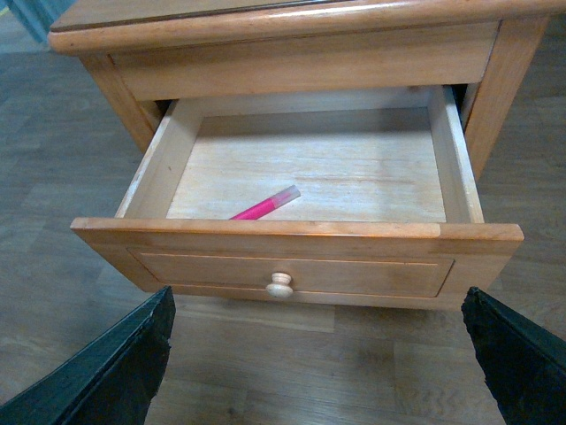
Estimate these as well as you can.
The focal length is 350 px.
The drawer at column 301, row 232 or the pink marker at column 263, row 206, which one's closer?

the drawer

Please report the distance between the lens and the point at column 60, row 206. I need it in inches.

around 37 inches

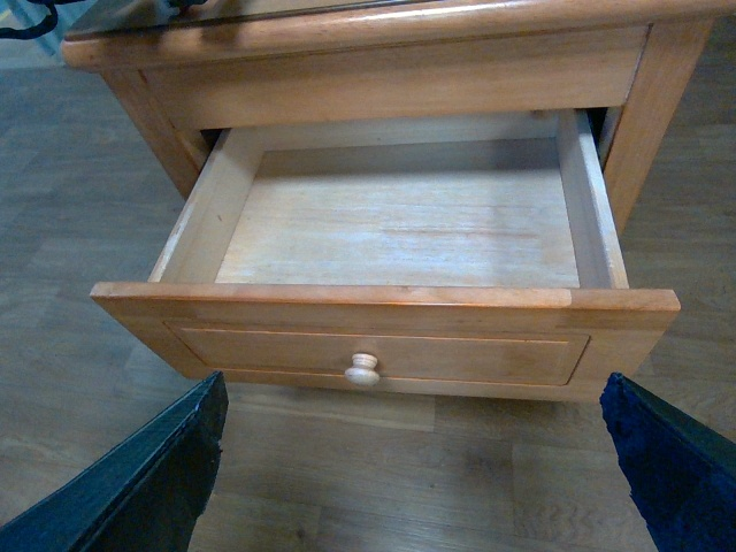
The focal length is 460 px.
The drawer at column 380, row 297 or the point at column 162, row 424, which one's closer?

the point at column 162, row 424

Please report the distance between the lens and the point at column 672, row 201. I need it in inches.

around 32 inches

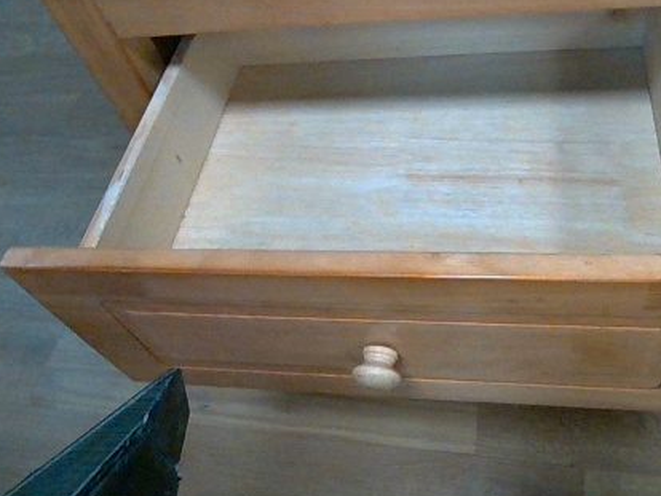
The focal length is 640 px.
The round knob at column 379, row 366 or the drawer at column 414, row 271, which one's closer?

the drawer

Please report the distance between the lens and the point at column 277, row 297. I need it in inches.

around 13 inches

